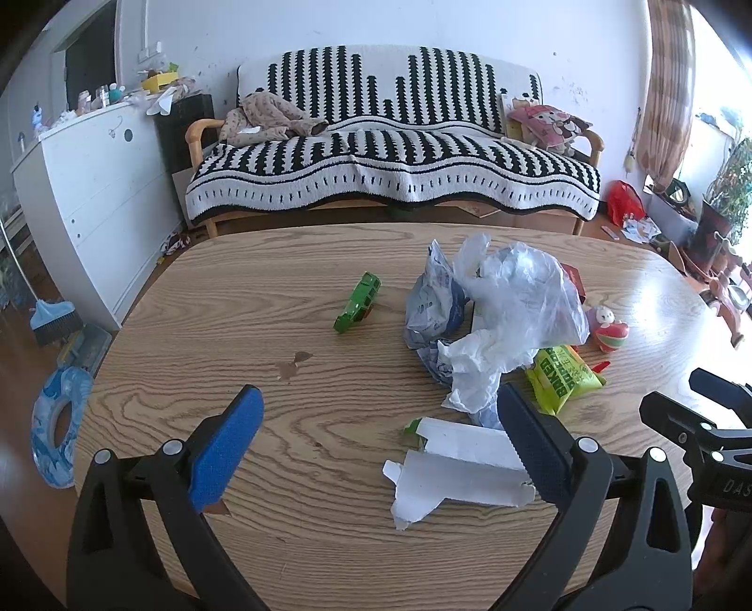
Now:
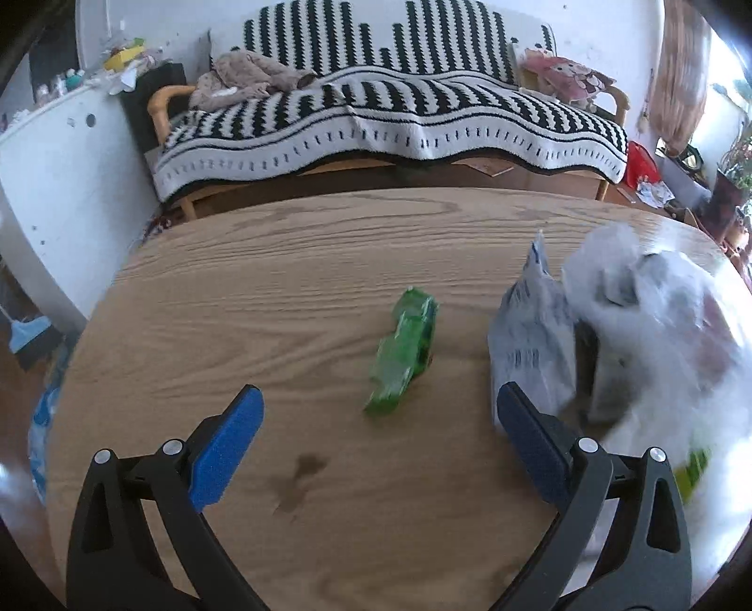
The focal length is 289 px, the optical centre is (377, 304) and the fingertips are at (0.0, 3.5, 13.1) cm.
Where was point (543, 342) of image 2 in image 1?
[434, 298]
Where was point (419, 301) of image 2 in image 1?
[369, 279]
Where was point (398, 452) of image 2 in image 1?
[350, 351]
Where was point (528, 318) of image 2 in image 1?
[425, 285]
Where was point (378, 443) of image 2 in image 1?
[339, 347]
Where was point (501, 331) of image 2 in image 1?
[414, 296]
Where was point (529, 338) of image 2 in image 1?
[428, 297]
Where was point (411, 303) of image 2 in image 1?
[365, 280]
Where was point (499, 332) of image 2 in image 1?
[413, 296]
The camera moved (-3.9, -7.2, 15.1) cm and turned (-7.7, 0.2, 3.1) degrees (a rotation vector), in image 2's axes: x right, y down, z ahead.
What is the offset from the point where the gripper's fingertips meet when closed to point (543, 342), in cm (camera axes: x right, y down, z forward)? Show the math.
Same point in image 1: (434, 298)
Lens distortion: too large to triangulate
Depth ≈ 14.1 cm
Right of the camera ≈ 9.3 cm
Down from the camera ≈ 2.1 cm
From the fingertips = (right, down, depth) − fingertips = (9.3, 2.1, 14.1) − (0.0, 3.5, 13.1) = (9.3, -1.4, 1.0) cm
Would the fingertips close on that exact spot? no
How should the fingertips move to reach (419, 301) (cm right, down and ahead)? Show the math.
Same point in image 1: (369, 279)
Lens distortion: small
Without the rotation = (369, 279) rotated by (7.7, -0.2, -3.1) degrees = (365, 240)
Parallax in y = 240 − 301 = -61 px
Pixels from centre = 240 − 304 = -64 px
Depth = (focal length × move down − pixels from centre × move ahead) / parallax = (289 × (-7.2) − (-64) × 15.1) / (-61) = (-2080.8 − (-966.4)) / (-61) = -1114.4 / (-61) = 18.3 cm
Right of the camera = (x − centre x) × depth / focal length = (419 − 377) × 18.3 / 289 = 2.7 cm
Down from the camera = (y − centre y) × depth / focal length = (301 − 304) × 18.3 / 289 = -0.2 cm
From the fingertips = (right, down, depth) − fingertips = (2.7, -0.2, 18.3) − (0.0, 3.5, 13.1) = (2.7, -3.7, 5.2) cm
Would the fingertips close on that exact spot? no
